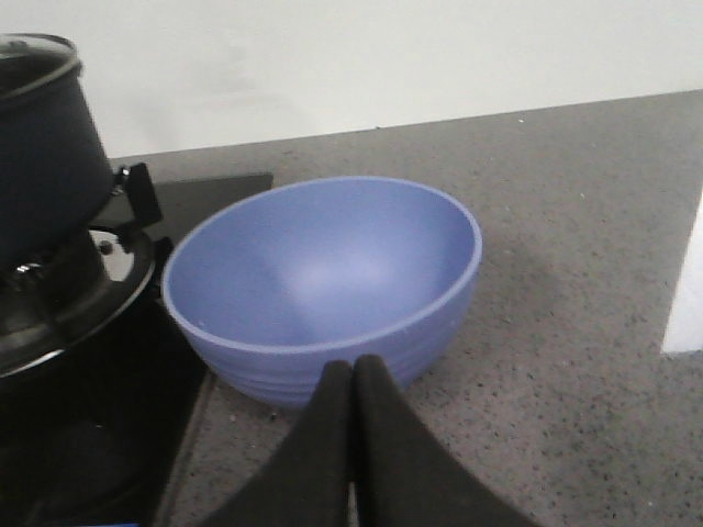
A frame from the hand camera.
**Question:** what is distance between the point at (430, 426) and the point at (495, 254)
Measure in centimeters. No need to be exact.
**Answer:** approx 15 centimeters

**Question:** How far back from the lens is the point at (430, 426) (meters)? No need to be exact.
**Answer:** Estimated at 0.25 meters.

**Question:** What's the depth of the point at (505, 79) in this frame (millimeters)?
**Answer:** It's roughly 587 millimeters from the lens.

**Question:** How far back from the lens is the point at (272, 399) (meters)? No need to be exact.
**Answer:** Estimated at 0.20 meters.

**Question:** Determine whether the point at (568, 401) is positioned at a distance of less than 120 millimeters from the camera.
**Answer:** No.

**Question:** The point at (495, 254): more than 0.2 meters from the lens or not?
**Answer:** Yes.

